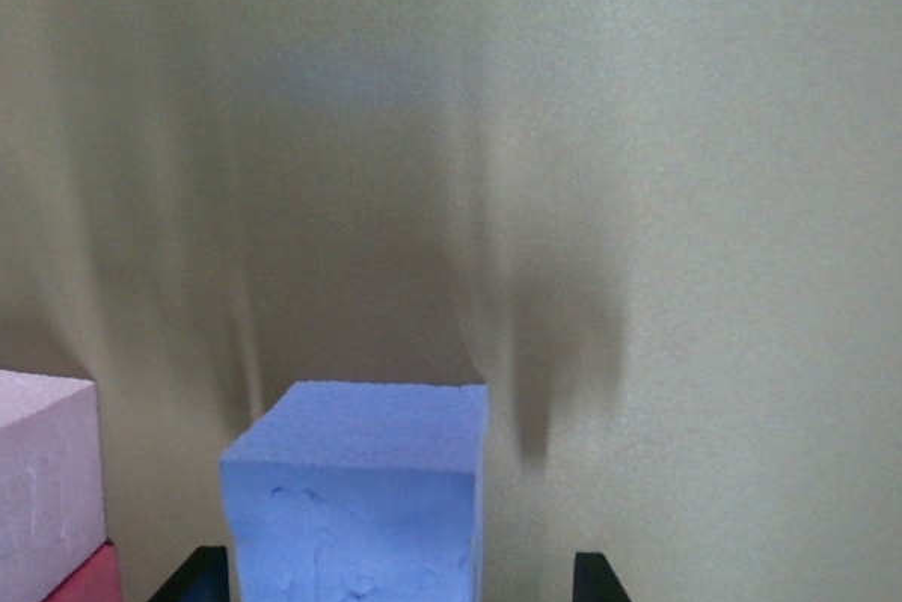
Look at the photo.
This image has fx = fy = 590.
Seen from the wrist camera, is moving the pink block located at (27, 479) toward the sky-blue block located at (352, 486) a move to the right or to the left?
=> right
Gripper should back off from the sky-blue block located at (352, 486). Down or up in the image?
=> down
